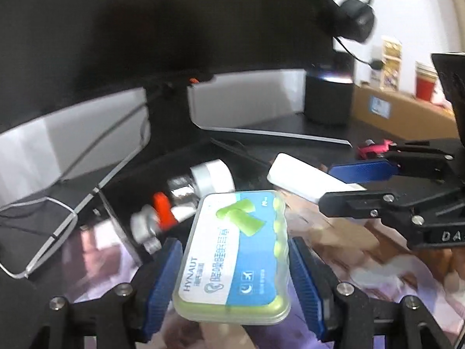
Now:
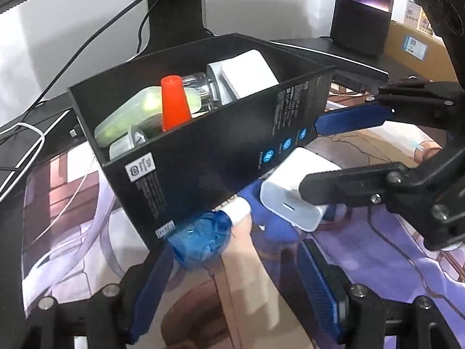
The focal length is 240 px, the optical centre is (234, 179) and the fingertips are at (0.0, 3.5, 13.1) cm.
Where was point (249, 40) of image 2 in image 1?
[221, 147]
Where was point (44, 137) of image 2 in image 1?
[76, 215]
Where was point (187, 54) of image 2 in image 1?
[178, 159]
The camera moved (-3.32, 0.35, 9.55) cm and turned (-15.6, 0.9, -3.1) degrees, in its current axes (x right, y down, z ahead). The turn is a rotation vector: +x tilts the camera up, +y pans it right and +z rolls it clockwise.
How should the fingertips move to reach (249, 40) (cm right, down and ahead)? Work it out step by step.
In image 1: (221, 147)
Lens distortion: too large to triangulate
Depth by eye: about 20.7 cm
Right of the camera: about 1.5 cm
Down from the camera: about -13.6 cm
Offset = (right, down, depth) - fingertips = (1.5, -13.6, 20.7) - (0.0, 3.5, 13.1) = (1.5, -17.1, 7.6) cm
Between the fingers? no
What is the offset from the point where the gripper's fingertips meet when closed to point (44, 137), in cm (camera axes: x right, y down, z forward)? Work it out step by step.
In image 1: (76, 215)
Lens distortion: too large to triangulate
Depth by eye: about 18.5 cm
Right of the camera: about -19.5 cm
Down from the camera: about -4.3 cm
Offset = (right, down, depth) - fingertips = (-19.5, -4.3, 18.5) - (0.0, 3.5, 13.1) = (-19.5, -7.8, 5.4) cm
Between the fingers? no
